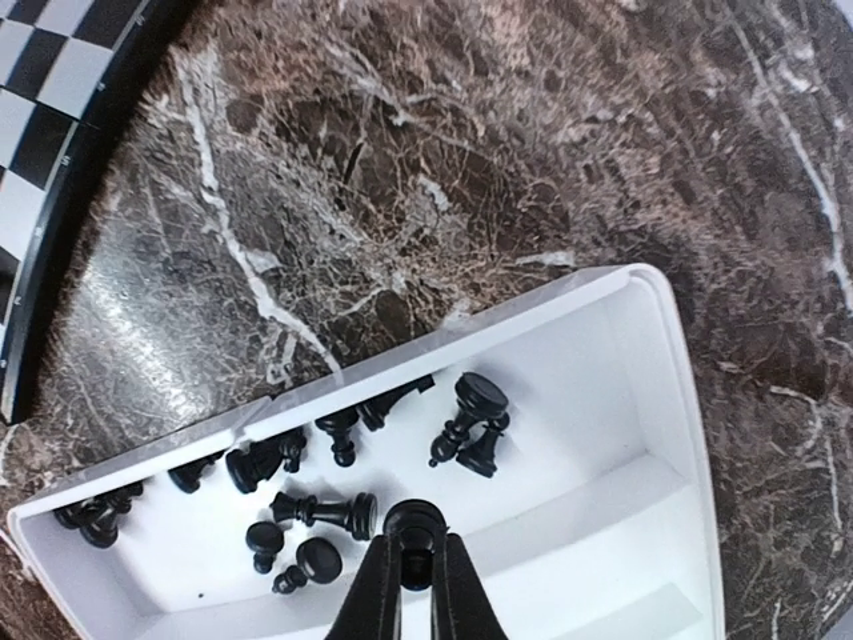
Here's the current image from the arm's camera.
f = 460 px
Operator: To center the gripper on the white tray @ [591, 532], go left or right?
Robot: Looks like right.
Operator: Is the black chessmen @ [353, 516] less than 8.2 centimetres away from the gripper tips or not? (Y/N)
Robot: Y
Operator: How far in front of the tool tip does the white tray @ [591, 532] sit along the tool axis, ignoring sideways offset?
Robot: Estimated 3.3 centimetres.
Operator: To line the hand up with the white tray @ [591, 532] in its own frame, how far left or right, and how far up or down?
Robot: Aligning the claw with the white tray @ [591, 532] in gripper coordinates takes 6.1 centimetres to the right and 4.0 centimetres down.
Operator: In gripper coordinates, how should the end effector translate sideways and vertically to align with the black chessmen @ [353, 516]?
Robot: Go 2.2 centimetres to the left and 4.0 centimetres down.
